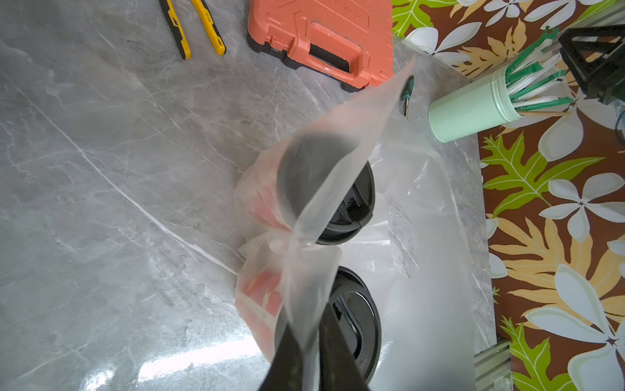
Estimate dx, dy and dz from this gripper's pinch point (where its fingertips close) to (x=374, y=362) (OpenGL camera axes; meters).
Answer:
(0.050, -0.075, -0.079)

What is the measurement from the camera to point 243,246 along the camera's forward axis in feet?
0.98

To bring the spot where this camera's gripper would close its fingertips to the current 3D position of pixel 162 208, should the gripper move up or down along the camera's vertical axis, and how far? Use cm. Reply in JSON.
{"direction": "up", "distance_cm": 3.4}

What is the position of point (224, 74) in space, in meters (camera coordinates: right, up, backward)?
(-0.125, 0.161, -0.316)

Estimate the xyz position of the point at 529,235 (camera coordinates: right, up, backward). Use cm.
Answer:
(59.0, -10.6, -59.2)

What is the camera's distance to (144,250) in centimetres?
25.1

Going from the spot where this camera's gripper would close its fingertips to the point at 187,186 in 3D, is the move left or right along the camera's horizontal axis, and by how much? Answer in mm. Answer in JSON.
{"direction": "left", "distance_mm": 157}

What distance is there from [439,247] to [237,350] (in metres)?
0.47

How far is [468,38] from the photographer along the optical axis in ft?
1.87

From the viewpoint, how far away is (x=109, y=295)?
233mm

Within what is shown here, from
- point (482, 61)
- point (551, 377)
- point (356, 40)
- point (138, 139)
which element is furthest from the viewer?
point (482, 61)

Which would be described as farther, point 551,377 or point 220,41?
point 551,377

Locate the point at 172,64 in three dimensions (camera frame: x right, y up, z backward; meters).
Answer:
(-0.180, 0.158, -0.286)

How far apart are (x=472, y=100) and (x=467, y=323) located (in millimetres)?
490

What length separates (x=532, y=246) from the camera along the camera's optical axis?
585mm

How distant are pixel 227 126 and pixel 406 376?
0.52 meters

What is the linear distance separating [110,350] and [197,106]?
0.909 ft

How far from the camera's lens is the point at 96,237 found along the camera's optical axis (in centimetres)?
23.3

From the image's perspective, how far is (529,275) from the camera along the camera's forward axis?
586 mm

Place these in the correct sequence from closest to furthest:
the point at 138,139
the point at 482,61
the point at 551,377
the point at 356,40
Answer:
1. the point at 138,139
2. the point at 356,40
3. the point at 551,377
4. the point at 482,61

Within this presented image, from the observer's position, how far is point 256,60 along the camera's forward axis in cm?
34.3

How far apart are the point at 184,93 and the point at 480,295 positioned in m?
0.77

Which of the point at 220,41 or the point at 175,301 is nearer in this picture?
the point at 175,301

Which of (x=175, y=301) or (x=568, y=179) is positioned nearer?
(x=175, y=301)

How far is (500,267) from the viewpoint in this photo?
2.106 feet

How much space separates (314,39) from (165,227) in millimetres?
337

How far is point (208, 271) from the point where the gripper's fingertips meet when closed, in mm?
230
